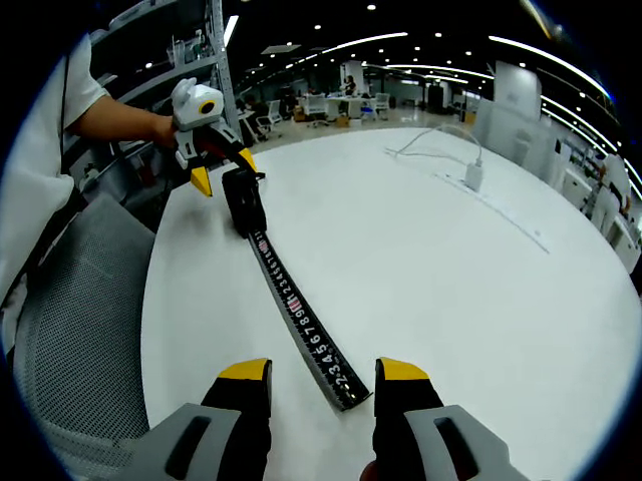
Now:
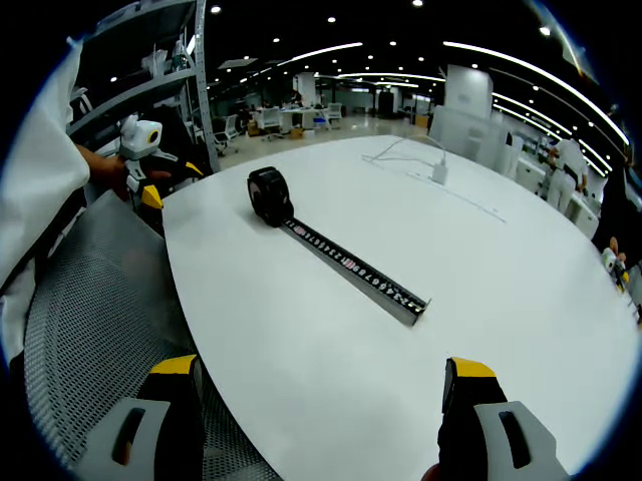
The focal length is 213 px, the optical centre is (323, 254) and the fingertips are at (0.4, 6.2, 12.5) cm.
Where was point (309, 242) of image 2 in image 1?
[266, 263]
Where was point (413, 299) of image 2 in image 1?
[353, 380]
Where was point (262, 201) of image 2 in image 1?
[233, 206]
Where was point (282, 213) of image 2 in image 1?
[251, 223]
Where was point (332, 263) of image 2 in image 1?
[277, 298]
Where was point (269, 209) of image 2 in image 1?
[237, 218]
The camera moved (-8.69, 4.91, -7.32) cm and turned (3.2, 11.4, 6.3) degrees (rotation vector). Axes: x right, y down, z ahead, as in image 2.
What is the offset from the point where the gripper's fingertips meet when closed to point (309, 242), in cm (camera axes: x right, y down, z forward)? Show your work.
In image 1: (266, 263)
Lens distortion: small
Corrected for the turn = (266, 263) rotated by (-3.2, -11.4, -6.3) degrees = (219, 285)
Shift in x = 219 - 309 = -90 px
Pixels from centre = 219 - 323 = -104 px
Depth = (focal length * move right - pixels from centre * move ahead) / shift = (213 * (-8.69) - (-104) * (-7.32)) / (-90) = (-1850.97 - 761.28) / (-90) = -2612.25 / (-90) = 29.0 cm
Right of the camera = (x - centre x) * depth / focal length = (309 - 323) * 29.0 / 213 = -1.9 cm
Down from the camera = (y - centre y) * depth / focal length = (242 - 254) * 29.0 / 213 = -1.6 cm
From the fingertips = (right, down, depth) - fingertips = (-1.9, -1.6, 29.0) - (0.4, 6.2, 12.5) = (-2.3, -7.8, 16.5) cm
Between the fingers? no
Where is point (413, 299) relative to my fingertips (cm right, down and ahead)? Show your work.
In image 1: (353, 380)
Lens distortion: too large to triangulate
Depth ≈ 20.4 cm
Right of the camera ≈ 9.3 cm
Down from the camera ≈ 4.7 cm
From the fingertips = (right, down, depth) - fingertips = (9.3, 4.7, 20.4) - (0.4, 6.2, 12.5) = (8.9, -1.5, 7.9) cm
Between the fingers? no
